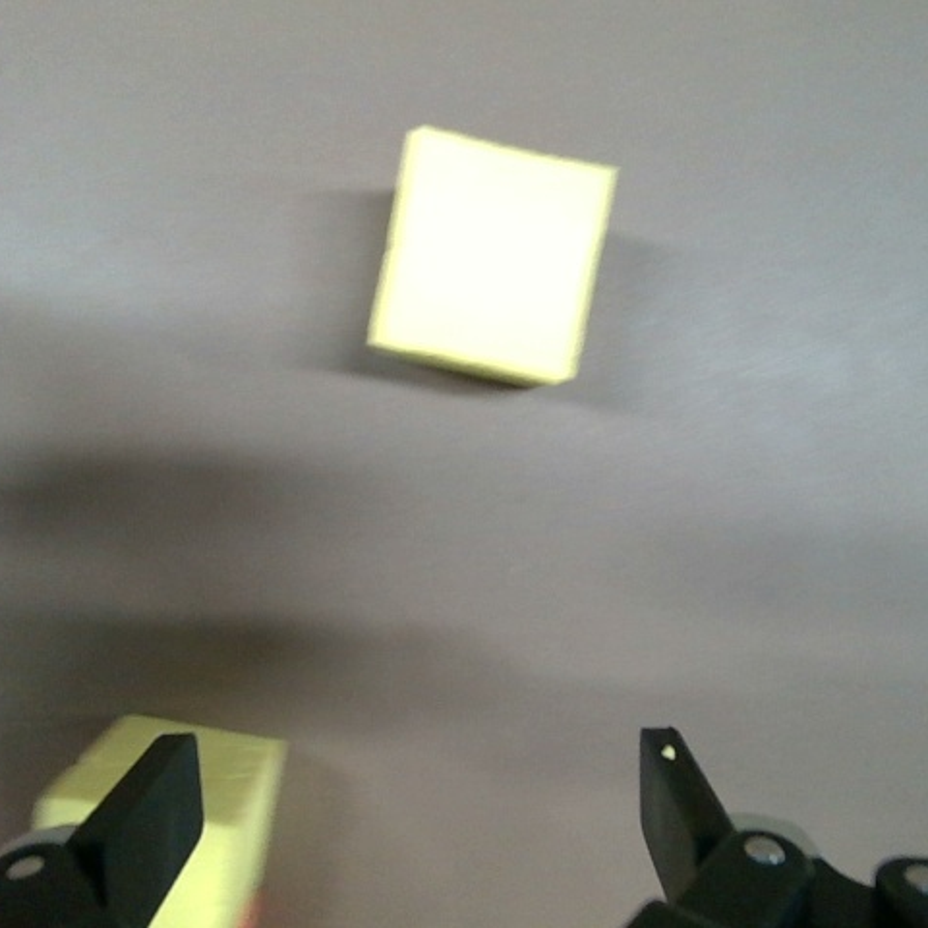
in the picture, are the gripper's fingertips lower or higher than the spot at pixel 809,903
higher
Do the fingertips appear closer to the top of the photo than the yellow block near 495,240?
no
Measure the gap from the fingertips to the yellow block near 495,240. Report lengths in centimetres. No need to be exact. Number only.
14
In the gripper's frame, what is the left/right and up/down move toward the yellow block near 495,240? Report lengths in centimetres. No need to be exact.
right 2 / up 12
